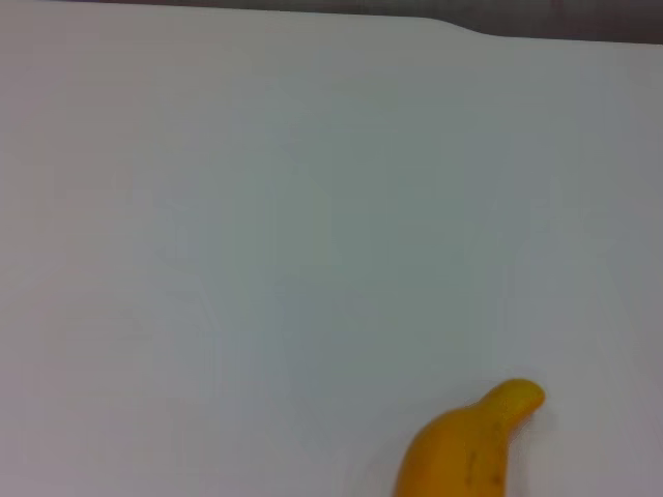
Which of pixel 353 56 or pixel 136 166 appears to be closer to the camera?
pixel 136 166

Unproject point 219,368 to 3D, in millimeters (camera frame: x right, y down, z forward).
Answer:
(-45, 50, 269)

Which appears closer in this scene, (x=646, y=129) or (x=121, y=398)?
(x=121, y=398)

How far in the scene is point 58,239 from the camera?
1.044 feet

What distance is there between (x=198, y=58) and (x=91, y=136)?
0.349ft

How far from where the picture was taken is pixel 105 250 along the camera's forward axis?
31.5 centimetres

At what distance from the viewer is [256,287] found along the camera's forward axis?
0.30 meters

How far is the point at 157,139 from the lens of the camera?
0.38 meters

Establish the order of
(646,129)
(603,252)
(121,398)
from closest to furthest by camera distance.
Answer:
(121,398), (603,252), (646,129)

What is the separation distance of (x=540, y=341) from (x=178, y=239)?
181 mm

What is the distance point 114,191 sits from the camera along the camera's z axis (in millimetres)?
346

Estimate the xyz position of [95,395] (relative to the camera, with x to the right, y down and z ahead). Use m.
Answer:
(-0.093, 0.059, 0.259)

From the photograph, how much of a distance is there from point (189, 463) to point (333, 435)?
5.6cm

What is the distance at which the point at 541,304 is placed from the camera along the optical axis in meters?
0.30

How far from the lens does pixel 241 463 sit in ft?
0.79

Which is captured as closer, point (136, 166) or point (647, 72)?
point (136, 166)

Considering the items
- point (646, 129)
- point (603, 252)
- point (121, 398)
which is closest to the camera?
point (121, 398)

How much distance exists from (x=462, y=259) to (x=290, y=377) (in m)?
0.11

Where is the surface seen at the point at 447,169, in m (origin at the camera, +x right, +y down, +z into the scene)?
(0.072, -0.049, 0.373)

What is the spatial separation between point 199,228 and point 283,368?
0.321ft

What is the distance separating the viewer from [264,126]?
39.3 centimetres

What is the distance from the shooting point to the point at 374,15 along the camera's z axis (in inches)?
19.41

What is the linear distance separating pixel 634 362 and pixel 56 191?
300mm
